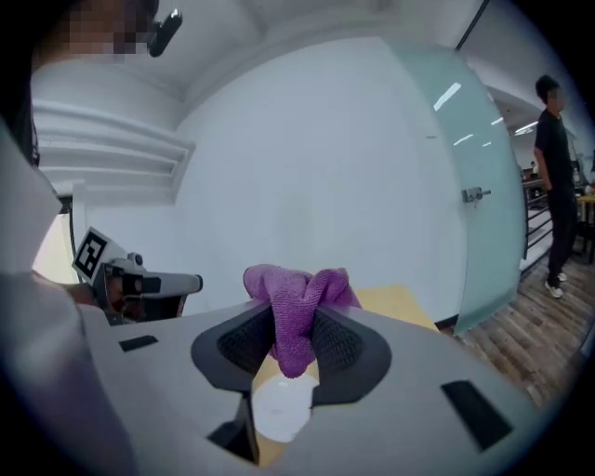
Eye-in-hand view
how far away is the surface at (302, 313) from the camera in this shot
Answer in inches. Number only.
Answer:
4
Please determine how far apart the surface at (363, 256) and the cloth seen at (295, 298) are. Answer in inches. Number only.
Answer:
33
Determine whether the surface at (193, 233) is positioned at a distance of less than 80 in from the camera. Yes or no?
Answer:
yes
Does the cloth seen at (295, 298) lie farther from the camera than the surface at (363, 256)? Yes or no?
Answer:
no
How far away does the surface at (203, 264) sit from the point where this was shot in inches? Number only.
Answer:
49
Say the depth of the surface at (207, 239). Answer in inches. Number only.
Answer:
46
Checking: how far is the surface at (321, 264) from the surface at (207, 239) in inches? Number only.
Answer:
40
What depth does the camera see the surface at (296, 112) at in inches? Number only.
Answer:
31
